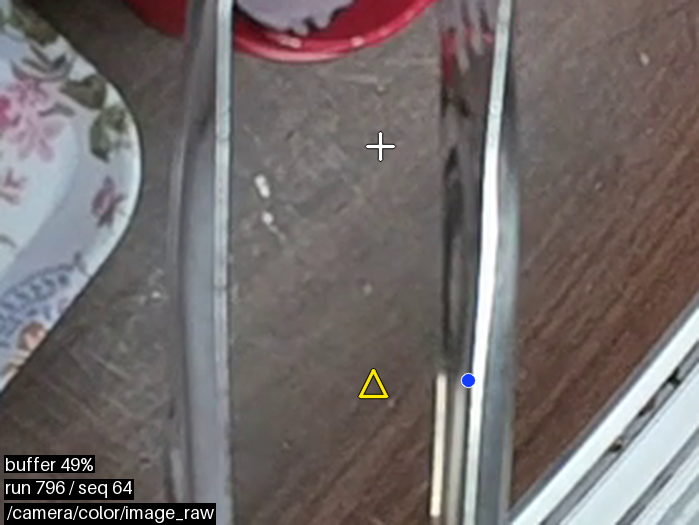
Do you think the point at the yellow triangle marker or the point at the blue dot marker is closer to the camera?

the point at the blue dot marker

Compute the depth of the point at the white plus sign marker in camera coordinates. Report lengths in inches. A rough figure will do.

~7 in

